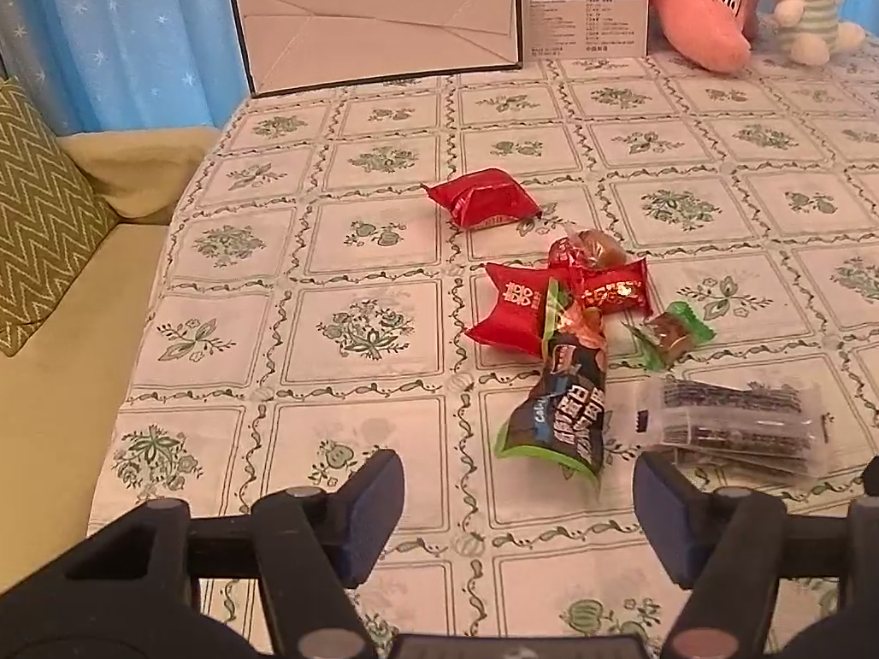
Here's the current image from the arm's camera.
Query: Someone told to hand over the left one of the lone red packet at (482, 197) and the small green-wrapped candy at (675, 332), as seen in this photo, gives the lone red packet at (482, 197). Was that wrong?
Result: no
Query: In a Ken Burns effect going from the small green-wrapped candy at (675, 332) to the lone red packet at (482, 197), does the view drift right or left?
Result: left
